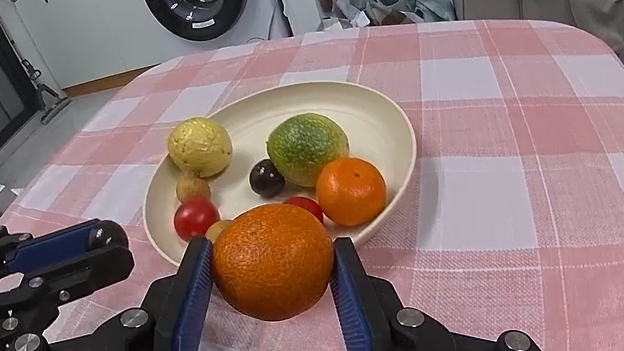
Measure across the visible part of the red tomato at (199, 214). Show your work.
True size: about 3.0 cm
Opposite edges: (175, 230), (214, 205)
Size in the image = sqrt((214 - 175)^2 + (230 - 205)^2) = 46 px
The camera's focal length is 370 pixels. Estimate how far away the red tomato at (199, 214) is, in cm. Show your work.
Distance = focal length * true size / size in the image = 370 * 3.0 / 46 = 24.1 cm
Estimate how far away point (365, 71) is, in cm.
35.6
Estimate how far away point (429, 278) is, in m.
0.172
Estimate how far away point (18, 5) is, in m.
1.808
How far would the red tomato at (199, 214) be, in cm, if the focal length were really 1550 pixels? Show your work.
Distance = focal length * true size / size in the image = 1550 * 3.0 / 46 = 101.1 cm
